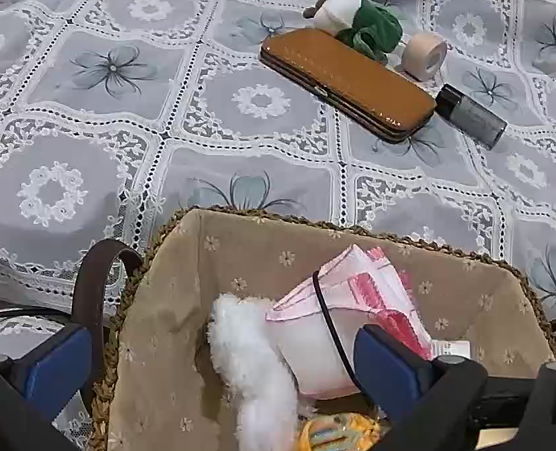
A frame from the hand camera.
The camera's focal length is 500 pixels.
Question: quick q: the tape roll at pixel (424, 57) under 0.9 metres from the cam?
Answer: Yes.

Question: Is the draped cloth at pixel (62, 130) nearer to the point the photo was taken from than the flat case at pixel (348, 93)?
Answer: Yes.

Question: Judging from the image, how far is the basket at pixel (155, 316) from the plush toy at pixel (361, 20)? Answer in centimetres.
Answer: Roughly 34.0 centimetres.

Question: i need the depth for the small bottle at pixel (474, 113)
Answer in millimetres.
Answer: Roughly 407 millimetres.

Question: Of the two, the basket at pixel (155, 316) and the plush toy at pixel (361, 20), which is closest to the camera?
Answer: The basket.

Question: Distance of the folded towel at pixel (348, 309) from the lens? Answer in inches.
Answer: Roughly 9.8 inches.

